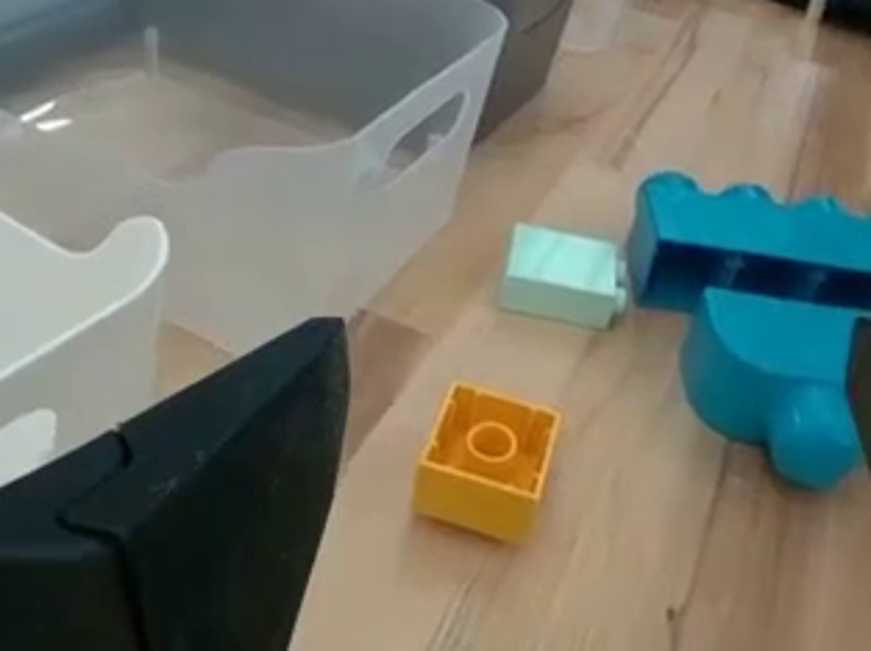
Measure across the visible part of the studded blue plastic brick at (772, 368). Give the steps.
True size ≈ 5.3 cm
Endpoints: (772, 299), (772, 463)
Apparent size = 463 - 299 = 164 px
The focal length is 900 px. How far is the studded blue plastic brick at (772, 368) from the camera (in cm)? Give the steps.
Depth = focal length · true size / apparent size = 900 · 5.3 / 164 = 29.1 cm
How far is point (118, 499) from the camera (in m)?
0.062
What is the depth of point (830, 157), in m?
0.477
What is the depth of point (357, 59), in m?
0.378
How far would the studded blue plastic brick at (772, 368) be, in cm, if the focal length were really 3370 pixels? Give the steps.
Depth = focal length · true size / apparent size = 3370 · 5.3 / 164 = 108.9 cm
